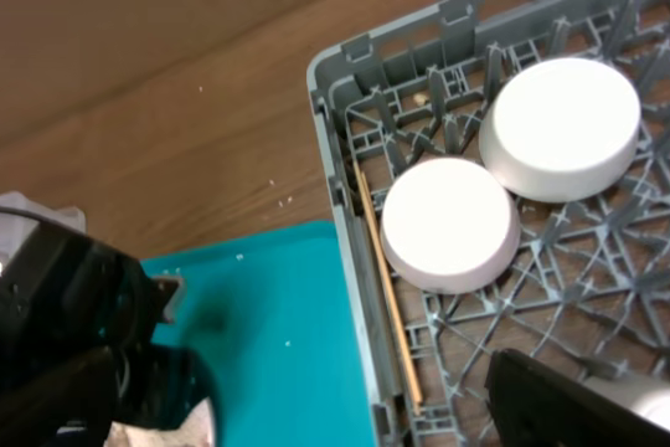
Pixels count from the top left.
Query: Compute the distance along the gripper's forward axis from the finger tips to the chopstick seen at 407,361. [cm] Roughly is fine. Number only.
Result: 21
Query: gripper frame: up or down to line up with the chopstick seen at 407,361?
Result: down
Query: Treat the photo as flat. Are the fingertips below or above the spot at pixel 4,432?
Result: above
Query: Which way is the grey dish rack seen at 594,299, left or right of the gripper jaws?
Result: right
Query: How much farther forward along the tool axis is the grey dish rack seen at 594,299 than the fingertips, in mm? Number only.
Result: 209
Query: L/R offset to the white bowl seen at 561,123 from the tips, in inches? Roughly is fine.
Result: 8 right
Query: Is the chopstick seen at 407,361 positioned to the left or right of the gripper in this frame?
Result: right
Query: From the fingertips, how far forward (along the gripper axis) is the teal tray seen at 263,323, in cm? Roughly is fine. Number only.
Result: 29
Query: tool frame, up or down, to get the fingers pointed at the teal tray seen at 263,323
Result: down
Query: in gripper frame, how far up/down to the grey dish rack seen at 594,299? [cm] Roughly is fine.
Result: 13 down
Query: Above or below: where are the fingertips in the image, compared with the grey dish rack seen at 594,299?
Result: below
